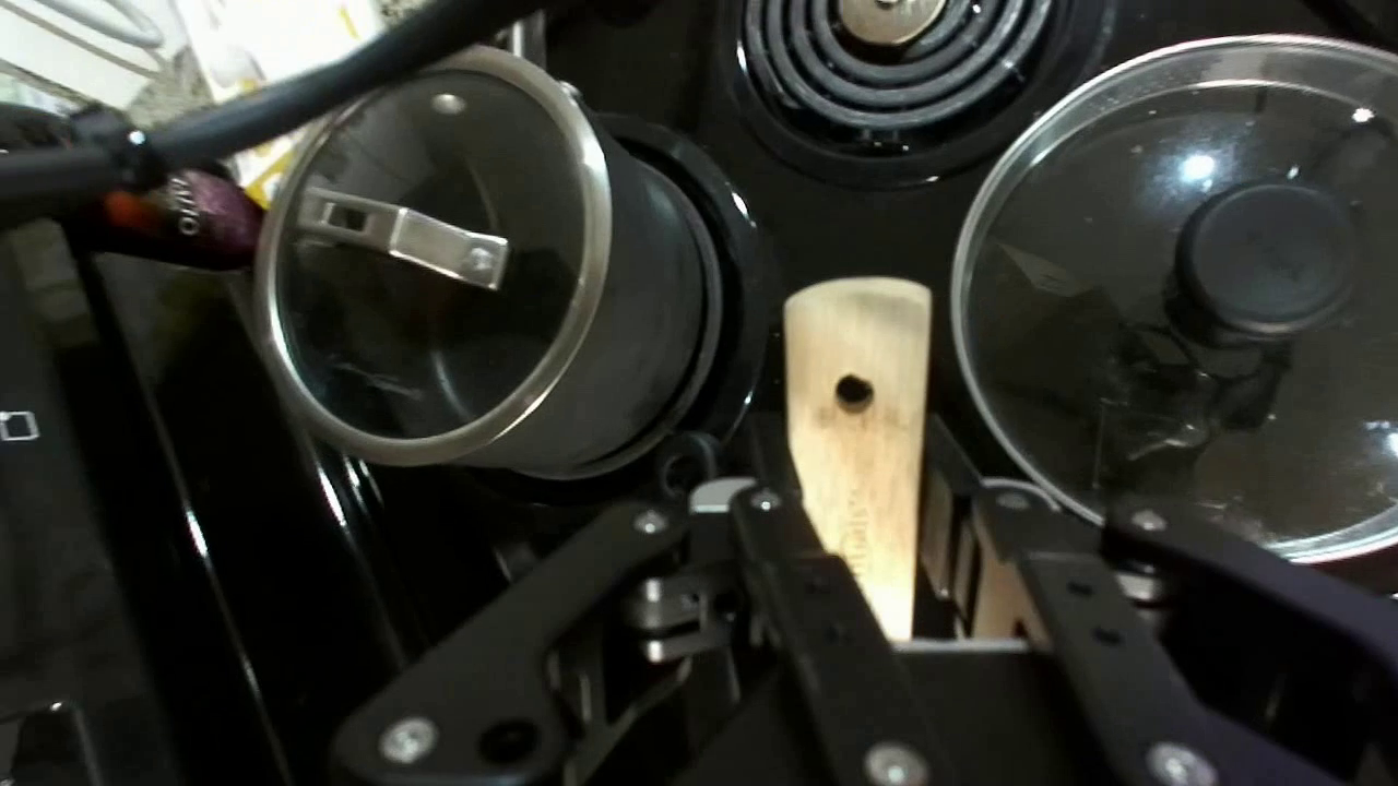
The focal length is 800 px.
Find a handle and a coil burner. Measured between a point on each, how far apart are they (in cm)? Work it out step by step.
Handle: pixel (386, 227), depth ≈ 28.5 cm
Coil burner: pixel (890, 85), depth ≈ 38.8 cm
Gap across the image ≈ 22.3 cm
Depth gap = 38.8 − 28.5 = 10.3 cm
Total distance = √(gap across the image² + depth gap²) = √(22.3² + 10.3²) = 24.6 cm
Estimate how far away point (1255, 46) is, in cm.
31.6
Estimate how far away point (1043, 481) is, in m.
0.324
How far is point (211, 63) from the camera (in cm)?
58.7
